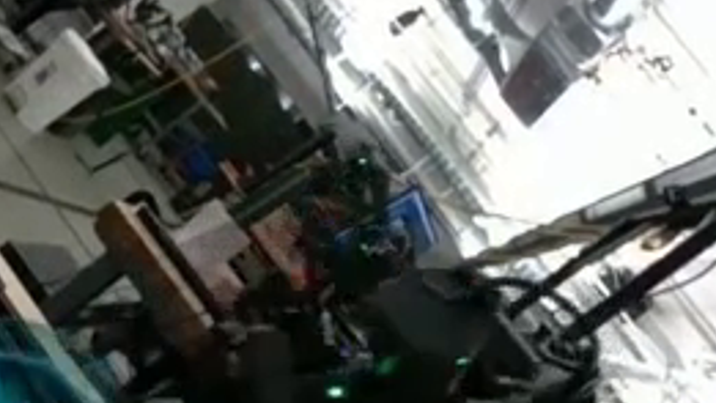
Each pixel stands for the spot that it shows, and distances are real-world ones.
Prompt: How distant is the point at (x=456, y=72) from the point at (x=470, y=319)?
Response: 4.52m

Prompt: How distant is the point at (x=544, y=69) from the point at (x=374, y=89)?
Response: 0.90m

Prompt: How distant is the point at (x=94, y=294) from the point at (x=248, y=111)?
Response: 3.24m

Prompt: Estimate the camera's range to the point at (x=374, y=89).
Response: 4.96m

